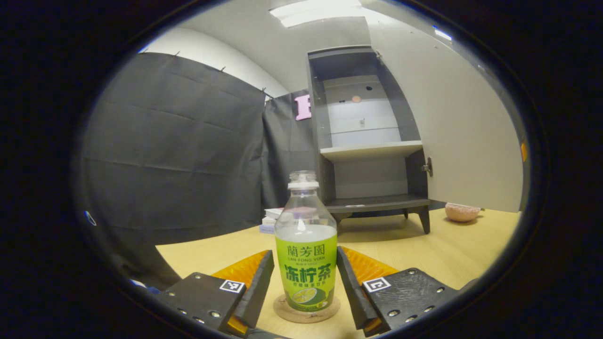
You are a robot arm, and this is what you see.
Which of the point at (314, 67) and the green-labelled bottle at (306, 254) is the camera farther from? the point at (314, 67)
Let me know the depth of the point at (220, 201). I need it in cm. 89.5 centimeters
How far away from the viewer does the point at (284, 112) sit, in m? 1.435 meters
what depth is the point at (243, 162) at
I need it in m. 1.142 meters
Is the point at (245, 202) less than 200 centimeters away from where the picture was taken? yes
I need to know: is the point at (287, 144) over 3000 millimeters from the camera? no
